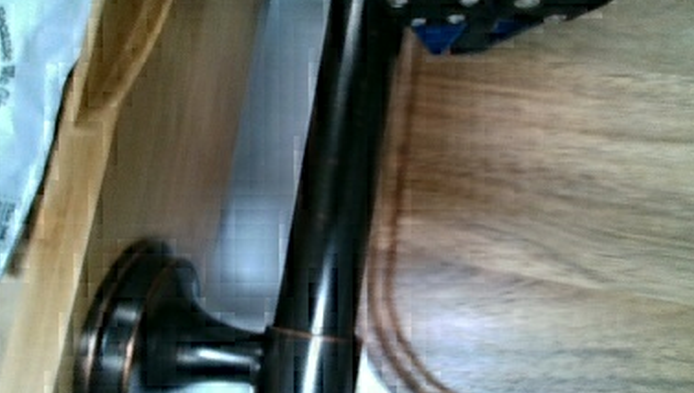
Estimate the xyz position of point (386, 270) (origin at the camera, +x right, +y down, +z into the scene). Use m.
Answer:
(0.015, 0.028, 0.213)

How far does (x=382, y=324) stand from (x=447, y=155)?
0.068 m

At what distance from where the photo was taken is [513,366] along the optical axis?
8.04 inches

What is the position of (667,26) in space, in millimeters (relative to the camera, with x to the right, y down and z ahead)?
(124, -66, 221)

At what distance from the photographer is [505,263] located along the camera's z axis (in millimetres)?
210

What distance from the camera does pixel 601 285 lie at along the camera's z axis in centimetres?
20.7

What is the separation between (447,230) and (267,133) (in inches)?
3.15

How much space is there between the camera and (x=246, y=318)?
216mm

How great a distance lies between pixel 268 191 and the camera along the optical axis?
22.1cm

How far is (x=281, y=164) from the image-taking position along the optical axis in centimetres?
22.3

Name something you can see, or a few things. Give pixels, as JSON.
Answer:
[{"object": "handle", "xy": [327, 223]}]

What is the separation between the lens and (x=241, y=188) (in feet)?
0.729

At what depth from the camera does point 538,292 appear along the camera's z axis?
208 millimetres

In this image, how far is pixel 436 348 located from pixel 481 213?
0.171 feet

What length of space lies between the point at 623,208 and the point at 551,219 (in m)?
0.026
